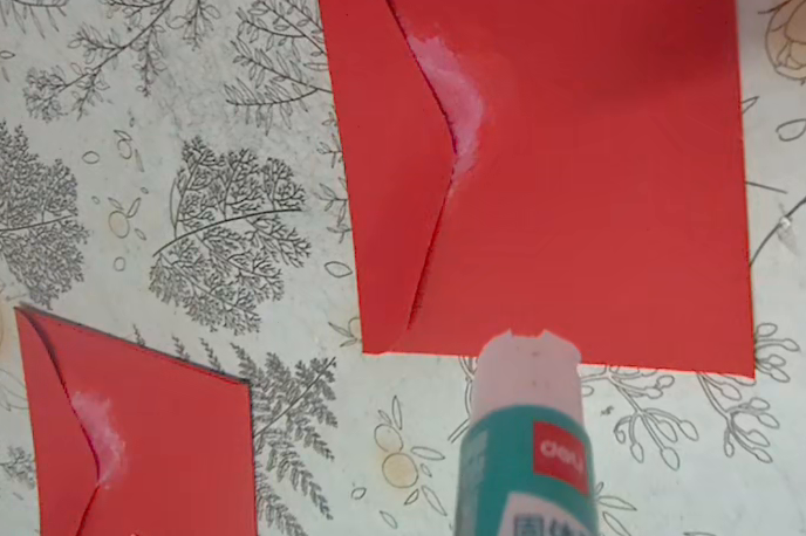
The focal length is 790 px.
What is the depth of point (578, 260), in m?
0.197
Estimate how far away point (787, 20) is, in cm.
16.8
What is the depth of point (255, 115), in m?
0.223
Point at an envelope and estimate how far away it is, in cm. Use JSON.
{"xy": [531, 28], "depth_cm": 18.8}
